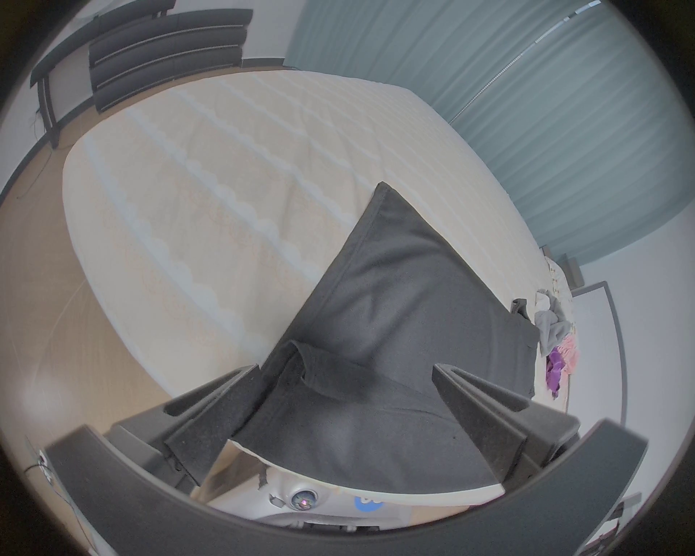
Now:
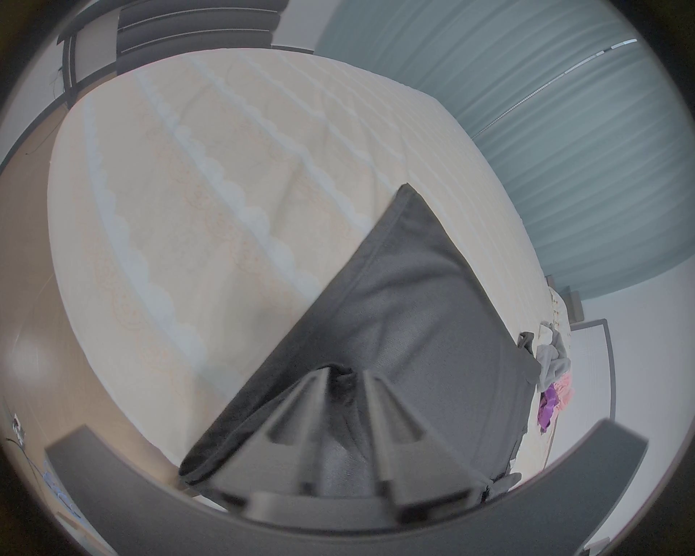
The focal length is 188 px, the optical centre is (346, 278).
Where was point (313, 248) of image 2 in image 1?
[313, 244]
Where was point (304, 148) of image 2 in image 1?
[294, 165]
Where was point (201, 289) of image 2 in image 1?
[235, 283]
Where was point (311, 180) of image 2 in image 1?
[304, 191]
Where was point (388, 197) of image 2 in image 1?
[368, 196]
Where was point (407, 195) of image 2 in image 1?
[383, 191]
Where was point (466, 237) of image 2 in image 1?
[445, 219]
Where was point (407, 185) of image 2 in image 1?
[383, 182]
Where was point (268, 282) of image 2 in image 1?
[283, 272]
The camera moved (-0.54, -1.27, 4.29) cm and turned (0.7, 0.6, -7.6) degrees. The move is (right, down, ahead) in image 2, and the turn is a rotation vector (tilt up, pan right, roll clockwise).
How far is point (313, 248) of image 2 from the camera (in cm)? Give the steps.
Same point in image 1: (313, 244)
Lens distortion: small
With the camera's turn undone = (313, 244) rotated by (-0.7, -0.6, 7.6) degrees = (316, 242)
Shift in y = 242 - 248 = -6 px, too small to triangulate
Estimated depth ~ 13.5 cm
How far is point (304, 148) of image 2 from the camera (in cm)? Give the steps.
Same point in image 1: (294, 165)
Lens distortion: too large to triangulate
Estimated depth ~ 15.7 cm
